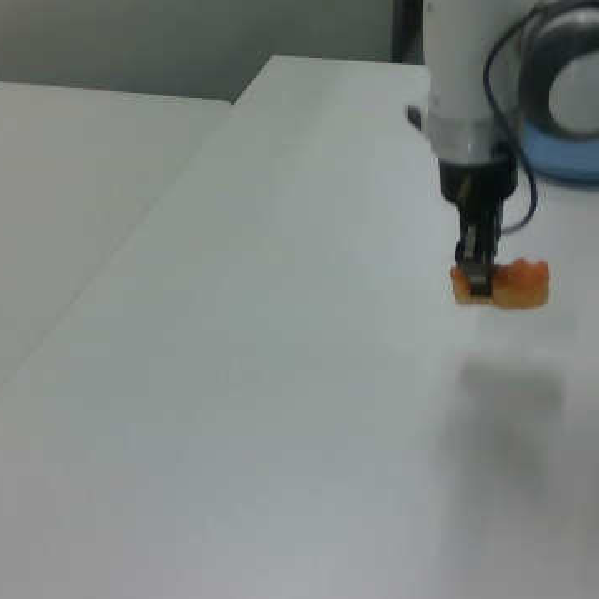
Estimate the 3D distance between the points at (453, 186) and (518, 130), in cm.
8.1
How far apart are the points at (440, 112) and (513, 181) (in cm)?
11.1
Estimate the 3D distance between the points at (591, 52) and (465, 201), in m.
0.228
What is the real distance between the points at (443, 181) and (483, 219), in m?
0.055
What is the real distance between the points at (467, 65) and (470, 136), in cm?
7.2
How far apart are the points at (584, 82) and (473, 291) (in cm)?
32.5
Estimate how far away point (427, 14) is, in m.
0.901
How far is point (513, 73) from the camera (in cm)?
92.2
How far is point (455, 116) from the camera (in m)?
0.938
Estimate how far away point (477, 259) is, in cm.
101.1
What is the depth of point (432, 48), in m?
0.912
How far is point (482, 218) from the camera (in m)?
1.005
